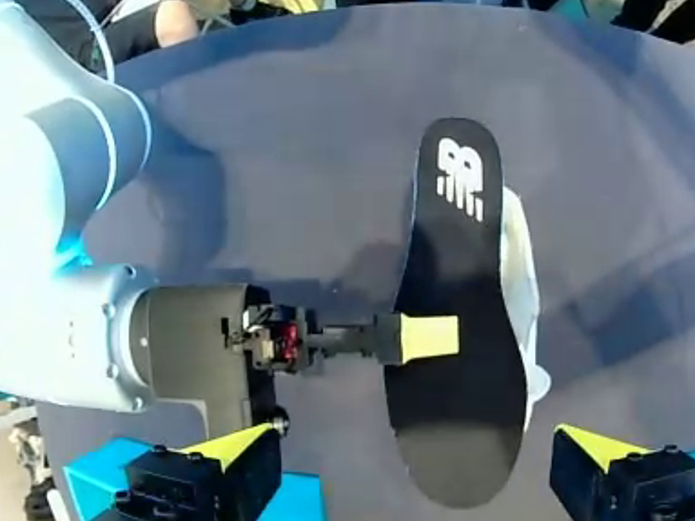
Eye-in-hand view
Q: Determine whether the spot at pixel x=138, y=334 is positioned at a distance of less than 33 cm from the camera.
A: yes
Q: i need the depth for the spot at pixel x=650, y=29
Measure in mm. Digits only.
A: 874
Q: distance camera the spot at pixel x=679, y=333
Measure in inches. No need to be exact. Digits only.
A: 14
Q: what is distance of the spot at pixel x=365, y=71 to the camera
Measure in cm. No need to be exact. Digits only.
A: 46
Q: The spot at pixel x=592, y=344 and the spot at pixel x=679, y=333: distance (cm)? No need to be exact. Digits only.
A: 14
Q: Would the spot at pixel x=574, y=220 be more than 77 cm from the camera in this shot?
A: no
